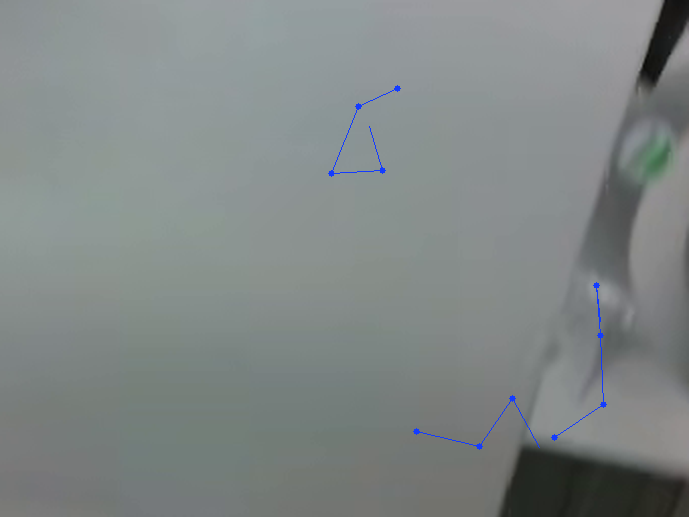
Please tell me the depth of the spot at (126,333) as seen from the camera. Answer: approx. 285 mm
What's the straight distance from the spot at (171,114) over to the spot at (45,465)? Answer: approx. 91 mm
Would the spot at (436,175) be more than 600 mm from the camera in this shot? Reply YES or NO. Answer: NO
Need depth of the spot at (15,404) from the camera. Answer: approx. 287 mm
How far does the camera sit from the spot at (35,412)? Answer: approx. 288 mm
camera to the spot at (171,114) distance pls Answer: approx. 270 mm
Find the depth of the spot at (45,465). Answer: approx. 293 mm
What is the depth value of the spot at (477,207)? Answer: approx. 288 mm
